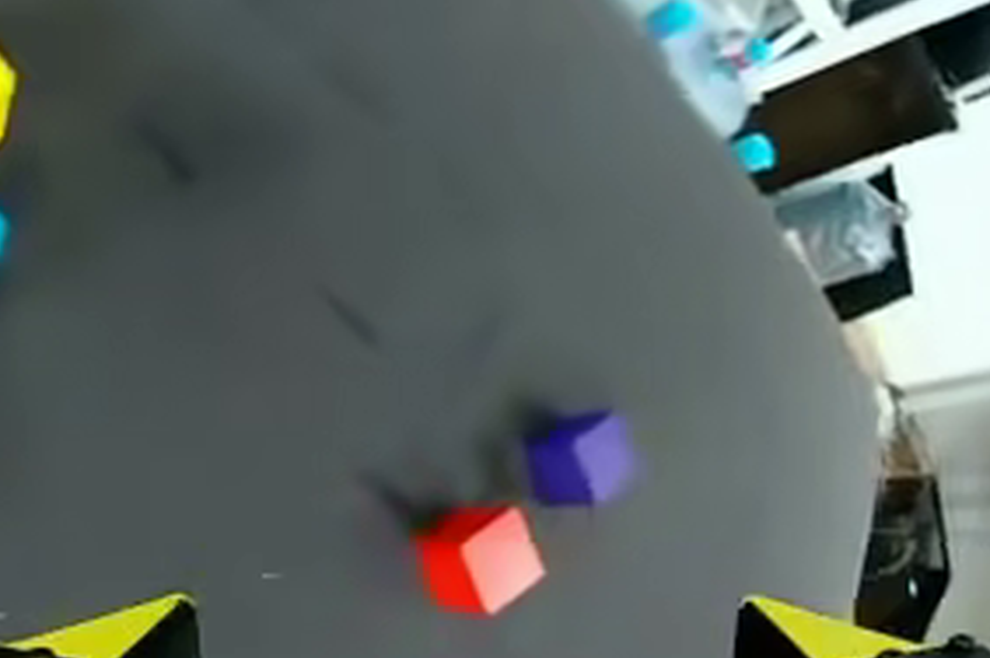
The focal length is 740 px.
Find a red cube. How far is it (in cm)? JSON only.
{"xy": [484, 565], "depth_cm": 25.2}
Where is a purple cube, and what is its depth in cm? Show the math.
Pixel: (585, 453)
Edges: (528, 469), (635, 451)
Span in pixels = sqrt((635 - 528)**2 + (469 - 451)**2) = 109 px
Physical span ~ 4.7 cm
Distance from the camera = focal length * physical span / span in pixels = 740 * 4.7 / 109 = 31.9 cm
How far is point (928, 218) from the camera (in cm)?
203.0
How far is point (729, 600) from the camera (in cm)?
40.1
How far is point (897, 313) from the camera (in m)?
2.369
